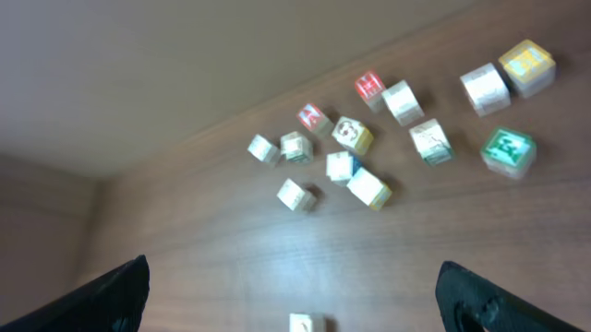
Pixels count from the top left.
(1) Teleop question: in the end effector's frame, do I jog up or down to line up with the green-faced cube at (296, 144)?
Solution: Down
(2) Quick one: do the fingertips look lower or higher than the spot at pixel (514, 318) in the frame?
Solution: Higher
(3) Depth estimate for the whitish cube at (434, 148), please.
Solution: Roughly 31.1 centimetres
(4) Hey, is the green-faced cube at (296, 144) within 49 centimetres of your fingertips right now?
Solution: Yes
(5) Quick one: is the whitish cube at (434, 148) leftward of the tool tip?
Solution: No
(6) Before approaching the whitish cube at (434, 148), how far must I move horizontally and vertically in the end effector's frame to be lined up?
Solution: Right: 14.6 centimetres and down: 4.1 centimetres
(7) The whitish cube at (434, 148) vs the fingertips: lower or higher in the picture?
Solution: Higher
